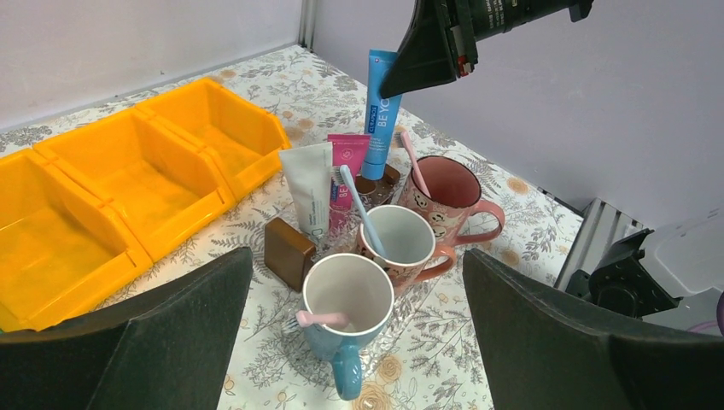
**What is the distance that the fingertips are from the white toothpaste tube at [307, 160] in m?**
0.204

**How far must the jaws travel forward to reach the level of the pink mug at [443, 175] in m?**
0.251

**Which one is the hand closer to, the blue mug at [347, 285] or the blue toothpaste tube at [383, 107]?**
blue mug

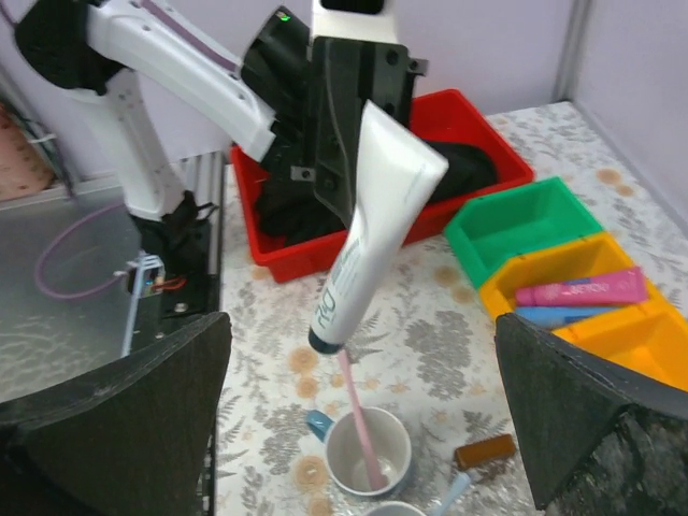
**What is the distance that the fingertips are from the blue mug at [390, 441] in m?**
0.354

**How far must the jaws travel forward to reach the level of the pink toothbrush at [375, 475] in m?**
0.051

